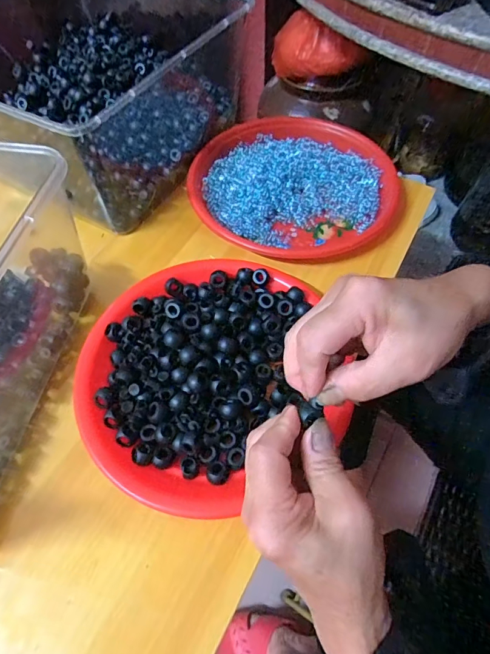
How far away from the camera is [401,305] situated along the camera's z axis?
0.20m

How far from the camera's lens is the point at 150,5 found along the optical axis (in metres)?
0.63

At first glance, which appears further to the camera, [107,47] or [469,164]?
[469,164]

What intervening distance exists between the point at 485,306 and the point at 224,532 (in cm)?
24.1

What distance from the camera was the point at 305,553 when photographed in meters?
0.19

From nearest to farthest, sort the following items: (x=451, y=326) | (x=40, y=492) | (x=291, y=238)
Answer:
1. (x=451, y=326)
2. (x=40, y=492)
3. (x=291, y=238)

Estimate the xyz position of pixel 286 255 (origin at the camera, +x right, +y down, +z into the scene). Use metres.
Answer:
(0.043, -0.074, 0.400)

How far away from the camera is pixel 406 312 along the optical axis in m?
0.21

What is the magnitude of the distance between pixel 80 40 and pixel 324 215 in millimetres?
431

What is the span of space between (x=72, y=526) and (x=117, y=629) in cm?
7.7

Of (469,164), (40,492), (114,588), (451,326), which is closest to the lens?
(451,326)

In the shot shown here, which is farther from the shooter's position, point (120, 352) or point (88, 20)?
point (88, 20)

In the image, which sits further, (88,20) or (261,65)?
(261,65)

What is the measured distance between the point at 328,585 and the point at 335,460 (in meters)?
0.06

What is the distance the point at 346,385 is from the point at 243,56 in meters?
1.11

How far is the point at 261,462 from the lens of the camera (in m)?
0.21

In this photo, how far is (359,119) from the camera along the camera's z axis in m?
1.07

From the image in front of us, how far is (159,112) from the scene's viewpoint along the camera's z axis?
47.5cm

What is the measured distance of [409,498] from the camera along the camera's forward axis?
25.26 inches

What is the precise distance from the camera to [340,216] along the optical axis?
457 mm

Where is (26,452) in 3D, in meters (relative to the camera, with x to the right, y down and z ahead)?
(-0.184, 0.106, 0.329)

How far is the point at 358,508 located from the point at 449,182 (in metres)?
1.23

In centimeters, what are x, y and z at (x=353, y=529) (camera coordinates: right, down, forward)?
(5.5, 10.2, 19.8)
